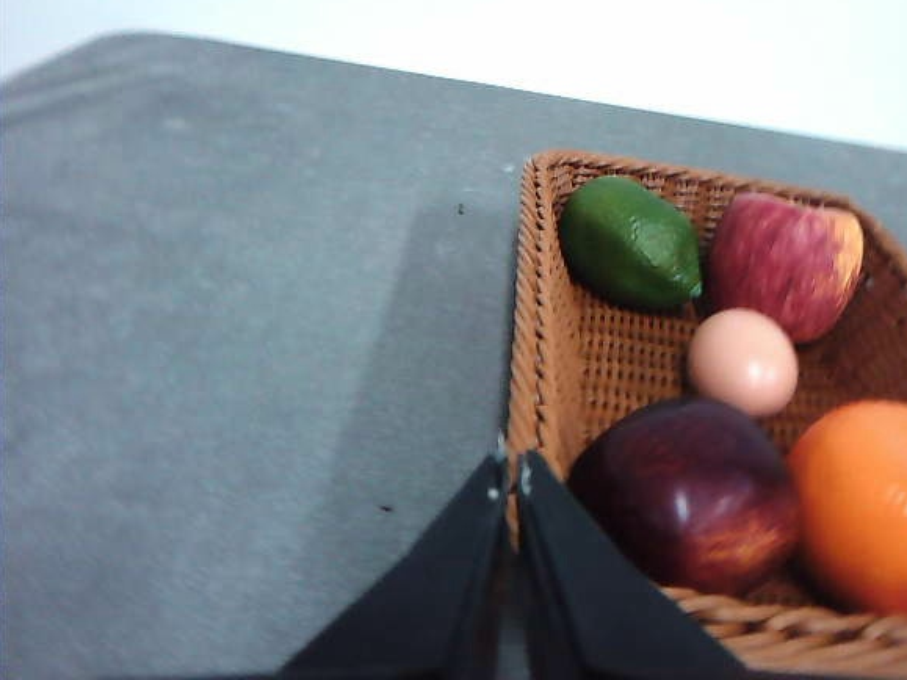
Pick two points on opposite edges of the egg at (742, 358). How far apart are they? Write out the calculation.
Physical size ≈ 4.5 cm
Endpoints: (692, 338), (796, 381)
Size in pixels = √((796 − 692)² + (381 − 338)²) = 113 px
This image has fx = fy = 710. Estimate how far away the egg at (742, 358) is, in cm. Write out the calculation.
Distance = focal length × physical size ÷ size in pixels = 710 × 4.5 ÷ 113 = 28.3 cm
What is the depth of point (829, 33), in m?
0.67
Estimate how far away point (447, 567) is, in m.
0.09
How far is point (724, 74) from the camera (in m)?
0.69
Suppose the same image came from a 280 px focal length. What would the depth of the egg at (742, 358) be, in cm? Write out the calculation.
Distance = focal length × physical size ÷ size in pixels = 280 × 4.5 ÷ 113 = 11.2 cm
